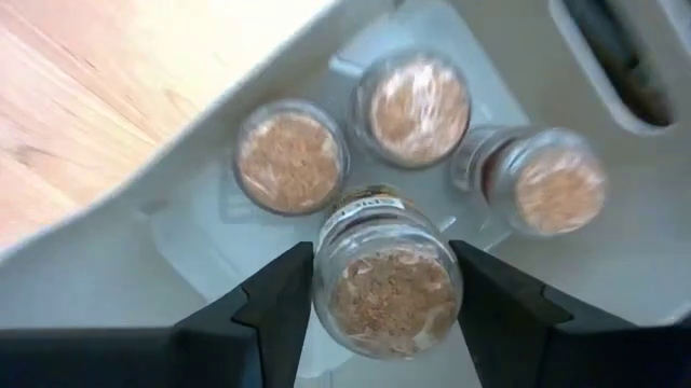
the round spice jar seen at 292,156 physical width (cm): 3.5
